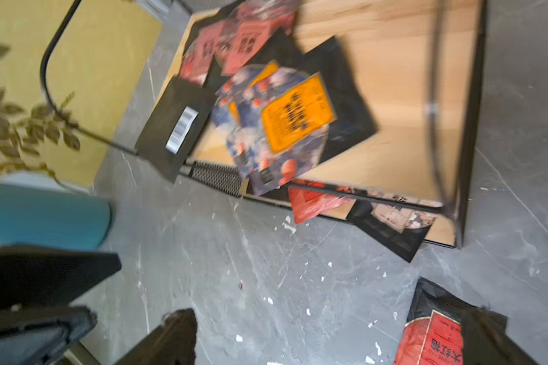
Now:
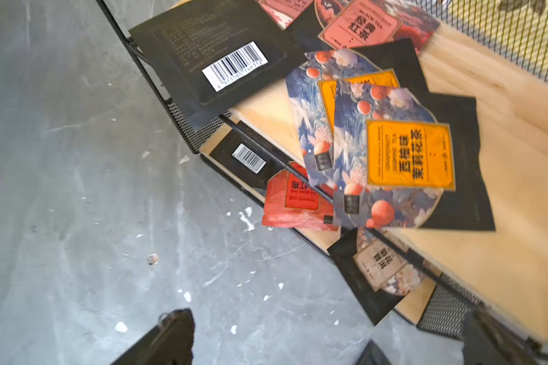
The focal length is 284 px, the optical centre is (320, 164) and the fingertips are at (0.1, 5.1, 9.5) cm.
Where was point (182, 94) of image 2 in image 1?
[162, 167]
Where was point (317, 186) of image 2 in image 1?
[250, 176]
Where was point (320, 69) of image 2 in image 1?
[227, 95]
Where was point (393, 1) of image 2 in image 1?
[263, 8]
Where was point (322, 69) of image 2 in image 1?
[228, 94]
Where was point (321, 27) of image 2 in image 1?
[221, 67]
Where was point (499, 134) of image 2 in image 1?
[372, 47]
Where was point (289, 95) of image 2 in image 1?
[216, 126]
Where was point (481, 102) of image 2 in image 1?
[350, 33]
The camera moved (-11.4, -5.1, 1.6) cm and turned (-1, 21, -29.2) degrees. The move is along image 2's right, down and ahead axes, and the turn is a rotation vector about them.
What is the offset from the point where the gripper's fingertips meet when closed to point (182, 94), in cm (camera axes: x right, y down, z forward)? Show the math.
In image 1: (162, 167)
Lens distortion: small
With the camera's turn undone = (162, 167) rotated by (1, -21, 29.2) degrees = (16, 26)
Disparity in x = 16 − 182 = -166 px
Pixels from centre = 16 − 320 = -304 px
Depth = (focal length × move right − pixels from centre × move ahead) / disparity = (284 × (-11.4) − (-304) × 1.6) / (-166) = (-3237.6 − (-486.4)) / (-166) = -2751.2 / (-166) = 16.6 cm
Right of the camera ≈ -8.2 cm
Down from the camera ≈ -3.9 cm
Offset = (right, down, depth) − fingertips = (-8.2, -3.9, 16.6) − (0.1, 5.1, 9.5) = (-8.3, -9.0, 7.1) cm
If I closed now, would that point be between the fingertips? no
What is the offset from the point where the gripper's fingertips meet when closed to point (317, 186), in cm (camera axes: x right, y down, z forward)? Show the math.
In image 1: (250, 176)
Lens distortion: small
With the camera's turn undone = (250, 176) rotated by (1, -21, 29.2) degrees = (133, 101)
Disparity in x = 133 − 317 = -184 px
Pixels from centre = 133 − 320 = -187 px
Depth = (focal length × move right − pixels from centre × move ahead) / disparity = (284 × (-11.4) − (-187) × 1.6) / (-184) = (-3237.6 − (-299.2)) / (-184) = -2938.4 / (-184) = 16.0 cm
Right of the camera = (x − centre x) × depth / focal length = (317 − 320) × 16.0 / 284 = -0.2 cm
Down from the camera = (y − centre y) × depth / focal length = (186 − 164) × 16.0 / 284 = 1.2 cm
Offset = (right, down, depth) − fingertips = (-0.2, 1.2, 16.0) − (0.1, 5.1, 9.5) = (-0.3, -3.9, 6.5) cm
If I closed now, would that point be between the fingertips? no
